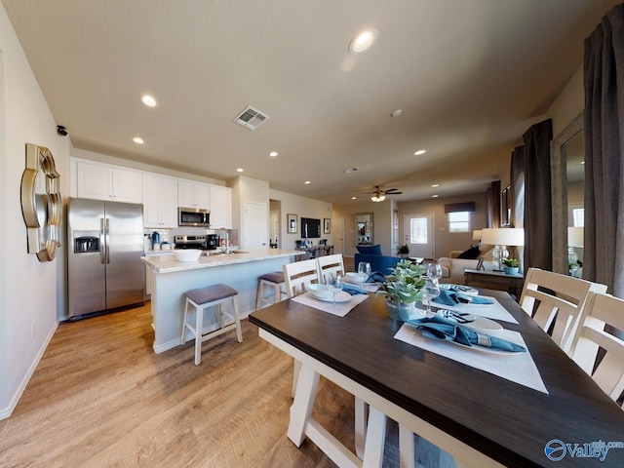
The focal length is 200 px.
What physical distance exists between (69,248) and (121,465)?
9.62 feet

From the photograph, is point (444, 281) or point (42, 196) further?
point (444, 281)

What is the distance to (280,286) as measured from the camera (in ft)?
8.67

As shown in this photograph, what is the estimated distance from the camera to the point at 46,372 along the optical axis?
175 centimetres

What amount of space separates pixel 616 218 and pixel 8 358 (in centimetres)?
397

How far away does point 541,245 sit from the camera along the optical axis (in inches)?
90.7

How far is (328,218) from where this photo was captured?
330 inches

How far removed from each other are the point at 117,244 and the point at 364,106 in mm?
3865

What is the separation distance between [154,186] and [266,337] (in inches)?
153

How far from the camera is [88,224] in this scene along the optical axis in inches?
111

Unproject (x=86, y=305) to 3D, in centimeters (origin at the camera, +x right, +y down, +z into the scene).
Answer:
(-309, 98, 280)

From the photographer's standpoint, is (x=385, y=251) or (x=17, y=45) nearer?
(x=17, y=45)

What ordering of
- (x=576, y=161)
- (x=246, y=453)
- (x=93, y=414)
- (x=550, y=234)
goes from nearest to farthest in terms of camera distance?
(x=246, y=453), (x=93, y=414), (x=576, y=161), (x=550, y=234)

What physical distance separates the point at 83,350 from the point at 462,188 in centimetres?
869

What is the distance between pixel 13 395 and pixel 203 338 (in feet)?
3.89

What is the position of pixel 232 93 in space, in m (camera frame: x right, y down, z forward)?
(-0.76, -1.35, 1.97)

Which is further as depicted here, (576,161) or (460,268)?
(460,268)

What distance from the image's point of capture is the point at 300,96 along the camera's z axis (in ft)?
6.64

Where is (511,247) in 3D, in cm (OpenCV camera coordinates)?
(357, 24, 366)

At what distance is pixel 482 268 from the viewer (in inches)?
121

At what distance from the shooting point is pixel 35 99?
5.97 feet

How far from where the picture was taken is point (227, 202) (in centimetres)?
475

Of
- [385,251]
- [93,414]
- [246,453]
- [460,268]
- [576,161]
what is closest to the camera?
[246,453]
